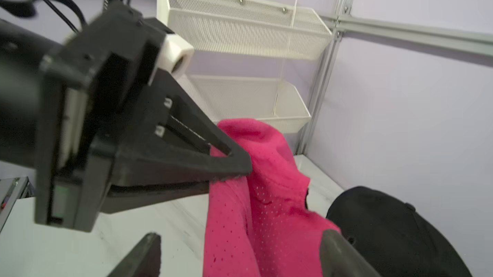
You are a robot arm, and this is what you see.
the black cap at pixel column 411, row 254 lateral position vs fingertips: 249 mm to the right
end effector to the black cap at pixel column 411, row 254 axial: 154 mm
hand-cam up/down offset from the tool axis to the black cap at pixel column 411, row 254: 236 mm down
